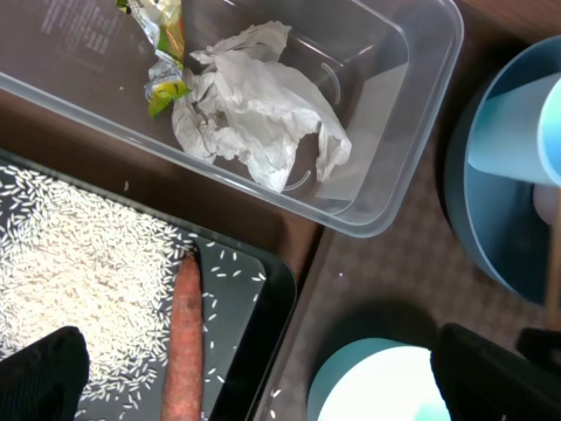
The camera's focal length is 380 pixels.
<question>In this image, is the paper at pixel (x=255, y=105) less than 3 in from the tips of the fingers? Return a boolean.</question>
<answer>False</answer>
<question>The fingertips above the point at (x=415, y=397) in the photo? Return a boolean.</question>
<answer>True.</answer>
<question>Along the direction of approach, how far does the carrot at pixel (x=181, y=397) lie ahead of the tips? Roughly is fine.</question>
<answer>Roughly 10 cm.</answer>
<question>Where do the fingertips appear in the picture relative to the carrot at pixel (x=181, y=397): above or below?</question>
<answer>Above.</answer>
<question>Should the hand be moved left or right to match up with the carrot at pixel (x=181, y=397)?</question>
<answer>Left.</answer>
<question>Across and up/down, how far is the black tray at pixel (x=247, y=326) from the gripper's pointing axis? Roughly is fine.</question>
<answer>1 cm to the left, then 12 cm down.</answer>
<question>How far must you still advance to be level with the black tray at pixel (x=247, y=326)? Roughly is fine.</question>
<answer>Roughly 14 cm.</answer>
